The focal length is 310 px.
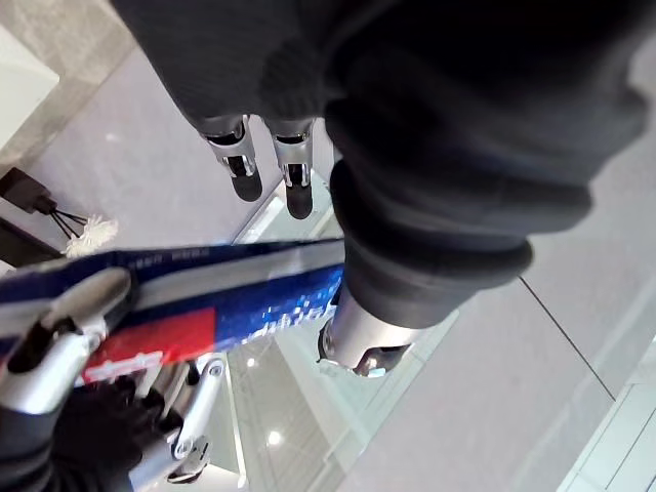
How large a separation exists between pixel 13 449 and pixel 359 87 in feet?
0.594

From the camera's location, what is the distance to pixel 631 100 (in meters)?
0.077

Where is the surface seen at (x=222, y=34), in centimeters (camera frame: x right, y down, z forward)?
(-2.8, -5.4, 7.5)

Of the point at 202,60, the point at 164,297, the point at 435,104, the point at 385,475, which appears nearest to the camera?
the point at 435,104

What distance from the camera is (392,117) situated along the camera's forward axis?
0.202 feet

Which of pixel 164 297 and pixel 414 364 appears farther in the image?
pixel 414 364

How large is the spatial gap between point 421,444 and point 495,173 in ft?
2.929

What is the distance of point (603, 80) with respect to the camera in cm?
6.4

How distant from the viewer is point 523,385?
2.903 feet

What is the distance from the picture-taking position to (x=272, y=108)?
9.3cm

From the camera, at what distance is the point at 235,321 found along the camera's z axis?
17.7cm

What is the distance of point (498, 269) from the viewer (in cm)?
10.2

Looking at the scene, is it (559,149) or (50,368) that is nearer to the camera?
(559,149)

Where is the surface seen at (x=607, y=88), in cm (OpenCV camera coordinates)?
(5.8, -3.6, 6.6)

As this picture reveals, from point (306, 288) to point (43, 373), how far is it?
0.397 feet

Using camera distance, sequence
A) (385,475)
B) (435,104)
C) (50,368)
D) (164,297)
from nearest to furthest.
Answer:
1. (435,104)
2. (50,368)
3. (164,297)
4. (385,475)

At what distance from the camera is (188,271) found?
6.73 inches

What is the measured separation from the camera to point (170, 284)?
0.165 metres

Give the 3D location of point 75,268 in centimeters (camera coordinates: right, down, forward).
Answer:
(-13.4, 0.6, 15.8)

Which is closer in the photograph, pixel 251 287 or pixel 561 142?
pixel 561 142

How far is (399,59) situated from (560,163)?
0.171 feet

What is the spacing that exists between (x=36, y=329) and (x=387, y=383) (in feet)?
2.540

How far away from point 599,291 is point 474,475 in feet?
2.146
